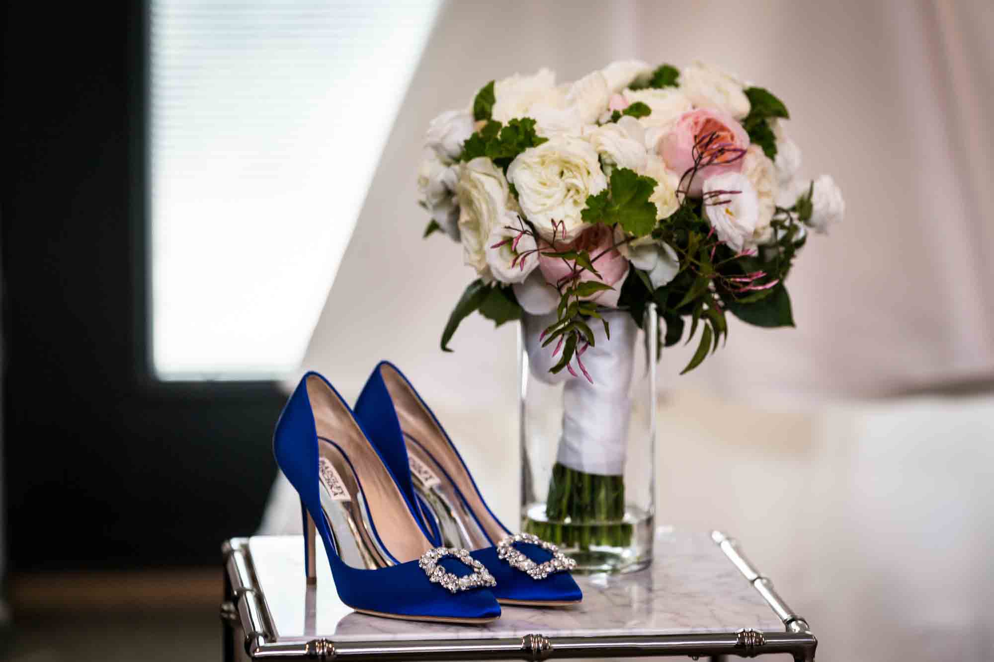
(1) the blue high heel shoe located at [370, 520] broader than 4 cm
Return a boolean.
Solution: true
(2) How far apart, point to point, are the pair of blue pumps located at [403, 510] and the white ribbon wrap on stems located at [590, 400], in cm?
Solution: 15.1 cm
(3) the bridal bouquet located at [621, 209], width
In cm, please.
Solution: 29.5 cm
